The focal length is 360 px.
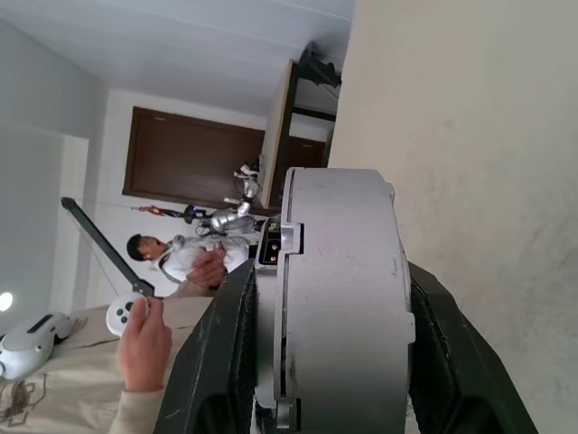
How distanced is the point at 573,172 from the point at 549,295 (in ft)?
0.187

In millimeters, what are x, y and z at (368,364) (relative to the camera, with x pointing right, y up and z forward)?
(16, -28, 66)

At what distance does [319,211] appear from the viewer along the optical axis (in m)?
0.083

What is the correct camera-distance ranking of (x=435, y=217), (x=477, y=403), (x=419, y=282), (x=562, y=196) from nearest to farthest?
(x=477, y=403) → (x=419, y=282) → (x=562, y=196) → (x=435, y=217)

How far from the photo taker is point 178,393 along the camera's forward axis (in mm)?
60

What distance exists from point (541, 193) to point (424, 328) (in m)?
0.146

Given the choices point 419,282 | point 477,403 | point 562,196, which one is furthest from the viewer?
point 562,196

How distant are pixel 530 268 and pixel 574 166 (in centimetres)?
5.1

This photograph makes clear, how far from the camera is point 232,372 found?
0.201ft

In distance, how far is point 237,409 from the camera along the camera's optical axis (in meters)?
0.061

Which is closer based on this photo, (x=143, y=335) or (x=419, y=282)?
(x=419, y=282)

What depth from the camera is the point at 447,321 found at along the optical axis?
68mm

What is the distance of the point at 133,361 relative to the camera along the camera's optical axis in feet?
1.592

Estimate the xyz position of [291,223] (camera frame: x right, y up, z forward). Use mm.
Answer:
(2, -2, 80)

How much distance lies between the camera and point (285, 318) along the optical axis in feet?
0.227

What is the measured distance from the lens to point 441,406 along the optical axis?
62 millimetres

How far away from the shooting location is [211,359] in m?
0.063

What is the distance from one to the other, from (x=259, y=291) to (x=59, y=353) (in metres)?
0.680

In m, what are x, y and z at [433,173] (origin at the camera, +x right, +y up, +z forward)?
(0.113, 0.032, 0.268)

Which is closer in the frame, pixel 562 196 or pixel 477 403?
pixel 477 403

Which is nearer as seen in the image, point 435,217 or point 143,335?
point 435,217

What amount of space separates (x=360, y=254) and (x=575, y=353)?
139 mm

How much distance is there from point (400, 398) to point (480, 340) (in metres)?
0.018
